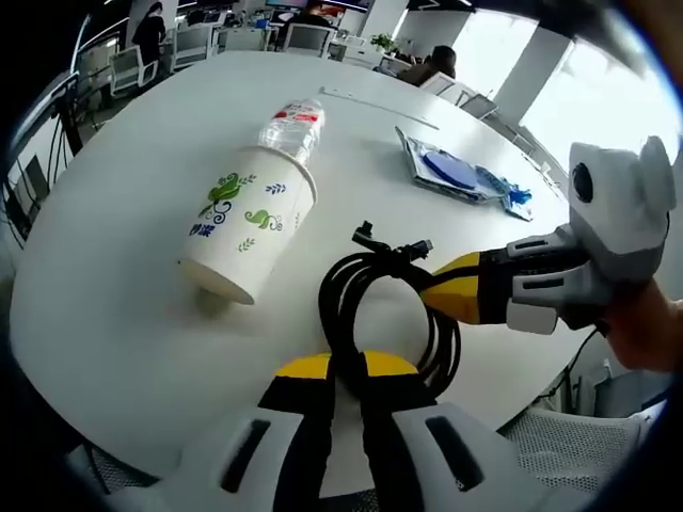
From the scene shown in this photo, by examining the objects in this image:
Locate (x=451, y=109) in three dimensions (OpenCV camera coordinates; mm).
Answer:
(476, -658, 783)

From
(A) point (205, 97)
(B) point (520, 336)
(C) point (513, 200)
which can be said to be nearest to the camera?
(B) point (520, 336)

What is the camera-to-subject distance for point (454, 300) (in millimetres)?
129

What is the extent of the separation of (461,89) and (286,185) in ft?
13.028

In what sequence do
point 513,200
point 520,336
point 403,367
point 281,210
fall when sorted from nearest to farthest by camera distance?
point 403,367 → point 281,210 → point 520,336 → point 513,200

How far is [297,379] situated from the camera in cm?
7.9

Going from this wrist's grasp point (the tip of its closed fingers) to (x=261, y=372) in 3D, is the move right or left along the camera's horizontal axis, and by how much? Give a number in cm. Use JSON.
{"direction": "left", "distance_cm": 4.8}

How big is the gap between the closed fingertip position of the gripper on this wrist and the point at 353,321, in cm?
1.6

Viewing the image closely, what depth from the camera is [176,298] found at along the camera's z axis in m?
0.117

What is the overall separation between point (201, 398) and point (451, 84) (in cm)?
224.9

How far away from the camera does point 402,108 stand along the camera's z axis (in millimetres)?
472

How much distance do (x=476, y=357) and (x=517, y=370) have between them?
7.3 cm

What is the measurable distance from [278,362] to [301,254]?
0.080m

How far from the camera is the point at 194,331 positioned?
0.111 m

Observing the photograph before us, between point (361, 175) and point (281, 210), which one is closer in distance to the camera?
point (281, 210)

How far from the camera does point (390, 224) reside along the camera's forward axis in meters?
0.213

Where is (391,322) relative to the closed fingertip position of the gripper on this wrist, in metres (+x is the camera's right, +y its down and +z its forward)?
(0.035, 0.000, 0.033)

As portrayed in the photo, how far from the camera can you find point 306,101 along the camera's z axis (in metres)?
0.203

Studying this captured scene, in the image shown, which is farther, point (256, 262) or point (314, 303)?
point (314, 303)

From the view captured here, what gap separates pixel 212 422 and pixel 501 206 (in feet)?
1.600

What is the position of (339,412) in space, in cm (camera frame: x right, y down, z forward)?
(-0.4, 9.7, 11.3)

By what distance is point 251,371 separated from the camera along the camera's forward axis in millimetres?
112

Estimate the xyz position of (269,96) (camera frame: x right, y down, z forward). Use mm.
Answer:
(-139, -283, 313)

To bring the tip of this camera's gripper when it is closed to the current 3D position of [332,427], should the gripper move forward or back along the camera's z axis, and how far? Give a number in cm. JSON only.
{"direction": "back", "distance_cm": 1.8}

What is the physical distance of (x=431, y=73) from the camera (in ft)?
3.967

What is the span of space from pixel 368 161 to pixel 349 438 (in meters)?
0.283

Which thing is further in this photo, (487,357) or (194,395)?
(487,357)
